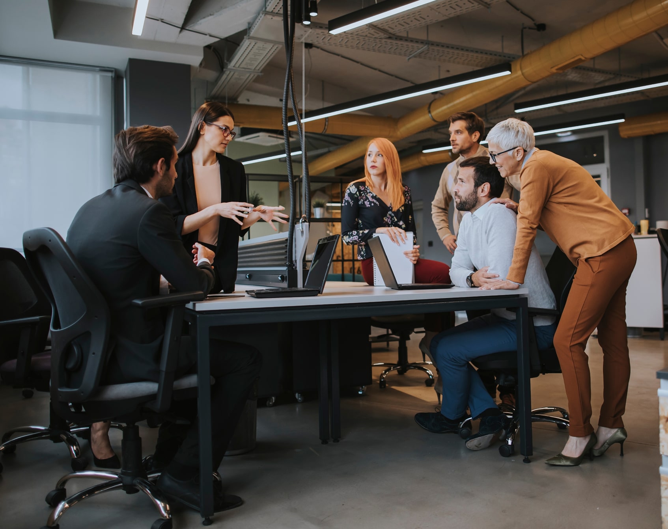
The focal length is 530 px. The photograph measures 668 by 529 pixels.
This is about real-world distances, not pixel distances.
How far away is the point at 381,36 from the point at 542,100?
2.55m

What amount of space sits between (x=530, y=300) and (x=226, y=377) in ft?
4.51

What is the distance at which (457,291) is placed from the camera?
215 centimetres

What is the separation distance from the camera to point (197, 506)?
1.74m

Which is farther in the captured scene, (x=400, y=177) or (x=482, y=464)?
(x=400, y=177)

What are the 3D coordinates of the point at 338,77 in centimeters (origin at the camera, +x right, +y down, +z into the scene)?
(7, -308, 863)

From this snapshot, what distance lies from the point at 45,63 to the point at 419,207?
8958mm

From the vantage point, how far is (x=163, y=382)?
5.25ft

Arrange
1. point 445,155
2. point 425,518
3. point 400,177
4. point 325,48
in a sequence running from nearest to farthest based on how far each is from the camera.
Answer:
1. point 425,518
2. point 400,177
3. point 325,48
4. point 445,155

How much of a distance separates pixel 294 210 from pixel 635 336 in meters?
5.52

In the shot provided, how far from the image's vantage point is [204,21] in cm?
536

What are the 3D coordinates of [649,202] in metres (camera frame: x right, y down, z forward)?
(5.18, -1.03, 8.63)

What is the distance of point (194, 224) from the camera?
2215 millimetres

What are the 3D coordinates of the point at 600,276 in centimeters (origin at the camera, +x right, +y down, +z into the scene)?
(105, 5, 206)

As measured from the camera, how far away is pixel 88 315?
5.04 feet

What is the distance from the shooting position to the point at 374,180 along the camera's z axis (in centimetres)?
299

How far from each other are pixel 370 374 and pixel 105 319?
2.13 meters

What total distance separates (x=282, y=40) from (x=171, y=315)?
4976mm

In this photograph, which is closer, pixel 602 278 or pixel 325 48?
pixel 602 278

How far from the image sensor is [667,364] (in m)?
4.41

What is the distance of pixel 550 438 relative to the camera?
2537 mm

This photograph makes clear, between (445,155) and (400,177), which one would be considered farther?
(445,155)

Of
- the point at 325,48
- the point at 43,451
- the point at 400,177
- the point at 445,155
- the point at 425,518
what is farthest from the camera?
the point at 445,155
